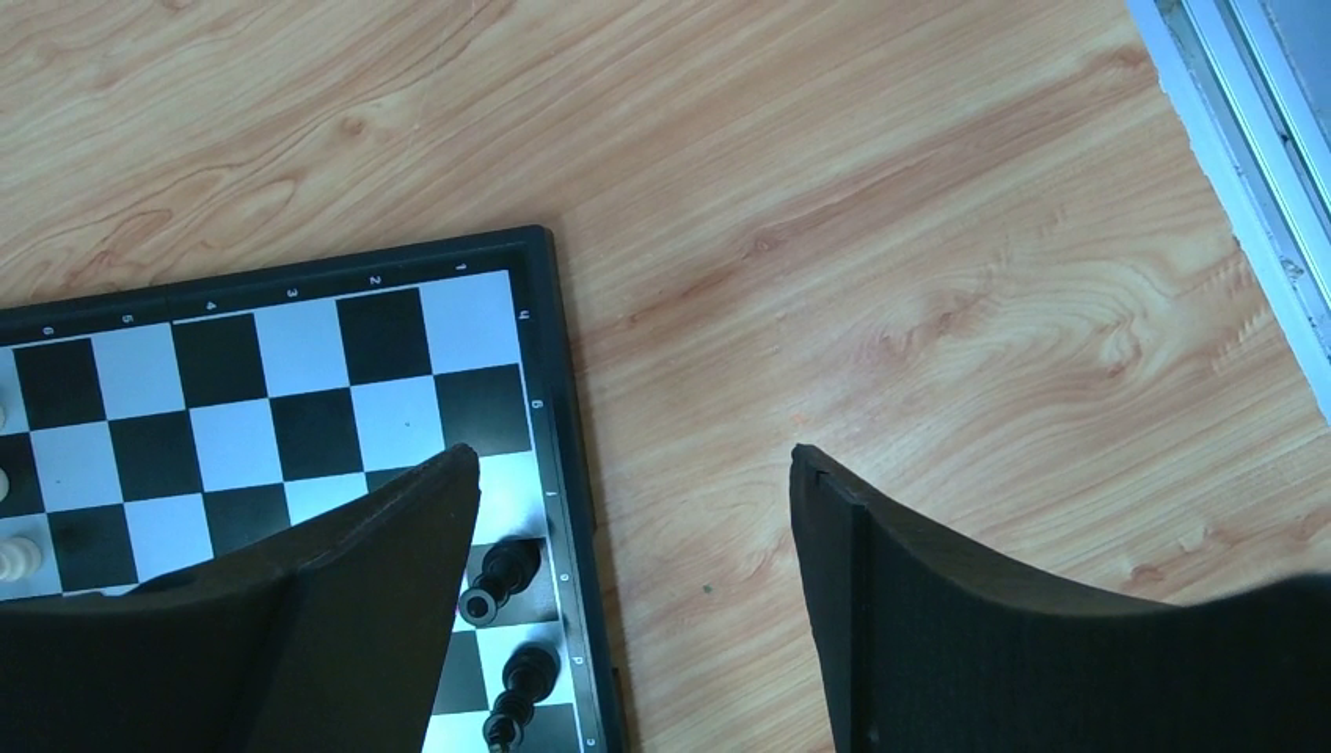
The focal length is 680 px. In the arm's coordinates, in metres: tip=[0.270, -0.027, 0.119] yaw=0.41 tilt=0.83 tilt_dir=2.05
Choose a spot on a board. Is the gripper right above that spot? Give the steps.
Board: pixel (218, 400)
Going straight down, the gripper lands at: (664, 413)
Offset right in the picture ≈ -0.163 m
Offset up in the picture ≈ 0.004 m
Picture right, in the arm's axes = (cos(yaw), sin(yaw)) = (cos(0.41), sin(0.41)) = (0.917, 0.399)
Picture up, in the arm's axes = (-sin(yaw), cos(yaw)) = (-0.399, 0.917)
Move = offset right × picture right + offset up × picture up = -0.163 × (0.917, 0.399) + 0.004 × (-0.399, 0.917) = (-0.151, -0.061) m
New position = tip + move = (0.270, -0.027) + (-0.151, -0.061) = (0.119, -0.088) m
Length of the move = √((-0.151)² + (-0.061)²) = 0.163 m
Lined up (within 0.02 m)? 0.163 ≥ 0.02, so no
